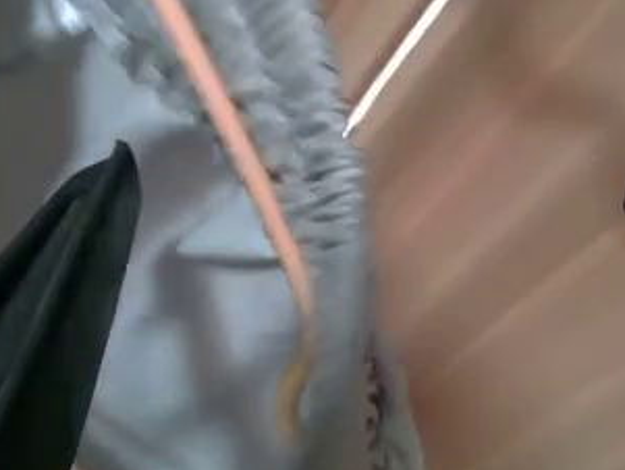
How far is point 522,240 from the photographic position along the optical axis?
66.9cm

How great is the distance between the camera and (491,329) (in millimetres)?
742

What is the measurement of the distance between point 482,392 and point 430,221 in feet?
0.725

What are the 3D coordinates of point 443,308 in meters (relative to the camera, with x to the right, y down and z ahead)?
(0.151, 0.084, 0.769)

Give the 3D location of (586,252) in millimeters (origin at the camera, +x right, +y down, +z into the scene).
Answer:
(264, 17, 635)

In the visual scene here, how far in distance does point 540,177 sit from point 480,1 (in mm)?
174

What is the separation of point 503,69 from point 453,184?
134 millimetres

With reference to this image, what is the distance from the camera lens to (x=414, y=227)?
742 mm

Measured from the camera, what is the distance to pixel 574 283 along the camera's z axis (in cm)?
65.7

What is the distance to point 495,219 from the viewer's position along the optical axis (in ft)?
2.217

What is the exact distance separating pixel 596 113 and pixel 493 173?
4.67 inches

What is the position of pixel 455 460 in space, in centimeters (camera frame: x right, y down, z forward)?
(18.5, 28.9, 86.4)

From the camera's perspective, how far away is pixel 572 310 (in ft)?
2.201

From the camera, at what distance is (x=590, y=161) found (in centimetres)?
59.2

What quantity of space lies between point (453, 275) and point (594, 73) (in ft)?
0.895

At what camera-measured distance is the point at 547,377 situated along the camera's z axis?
28.47 inches

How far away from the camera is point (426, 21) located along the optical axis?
24.28 inches

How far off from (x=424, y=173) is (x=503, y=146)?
9.5 cm

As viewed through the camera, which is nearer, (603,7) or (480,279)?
(603,7)
